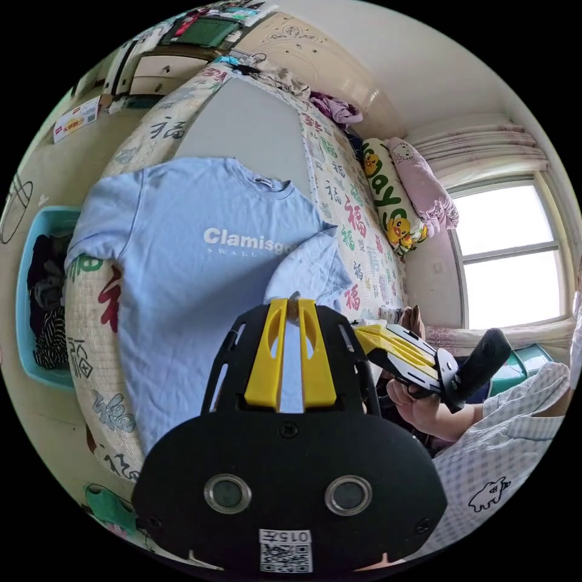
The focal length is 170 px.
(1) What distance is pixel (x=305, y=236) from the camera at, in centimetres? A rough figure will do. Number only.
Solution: 58
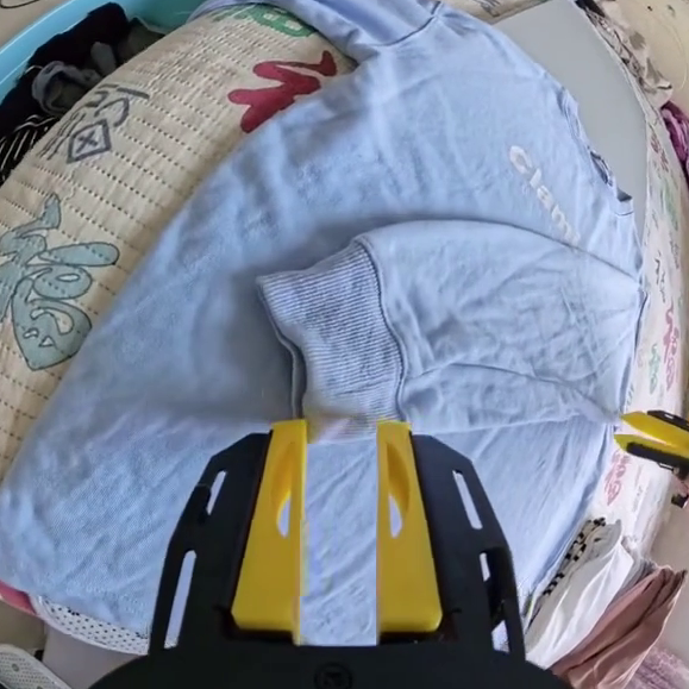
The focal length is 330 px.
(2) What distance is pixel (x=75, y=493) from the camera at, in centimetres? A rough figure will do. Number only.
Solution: 15
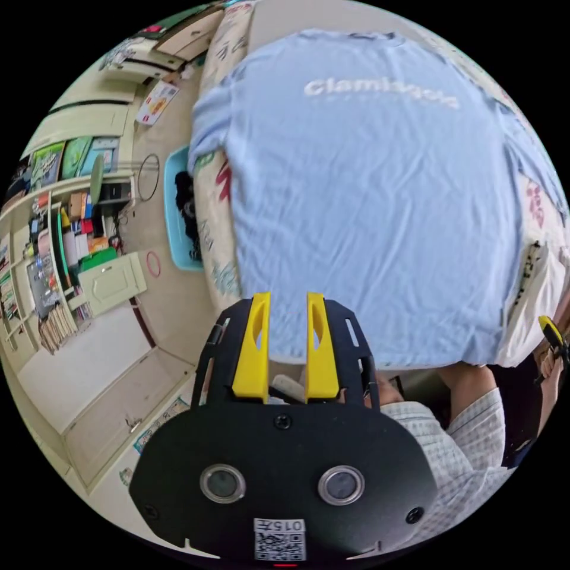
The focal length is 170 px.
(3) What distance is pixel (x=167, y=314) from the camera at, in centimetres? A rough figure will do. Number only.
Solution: 167
